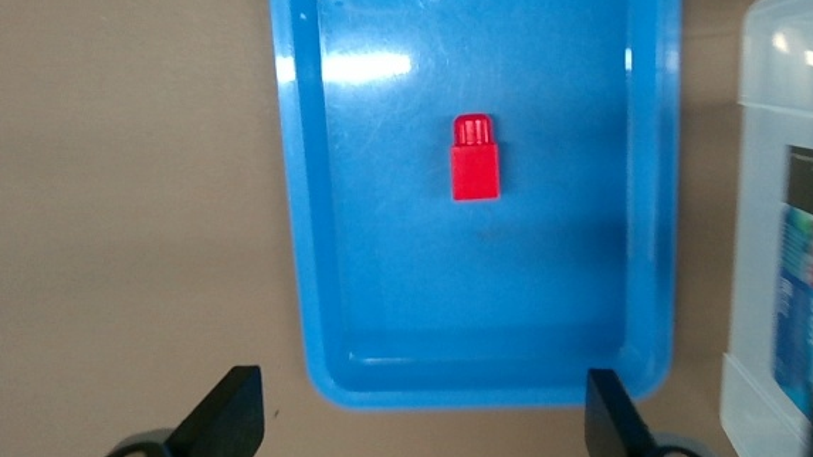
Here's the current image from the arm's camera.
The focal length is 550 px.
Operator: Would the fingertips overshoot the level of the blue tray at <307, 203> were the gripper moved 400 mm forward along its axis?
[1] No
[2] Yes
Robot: 2
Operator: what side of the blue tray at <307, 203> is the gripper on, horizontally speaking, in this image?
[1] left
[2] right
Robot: 2
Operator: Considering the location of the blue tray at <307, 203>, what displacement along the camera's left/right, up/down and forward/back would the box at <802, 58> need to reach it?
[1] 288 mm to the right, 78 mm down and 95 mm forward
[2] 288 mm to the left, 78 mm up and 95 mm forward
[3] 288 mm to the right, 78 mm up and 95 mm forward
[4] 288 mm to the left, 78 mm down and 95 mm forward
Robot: 4
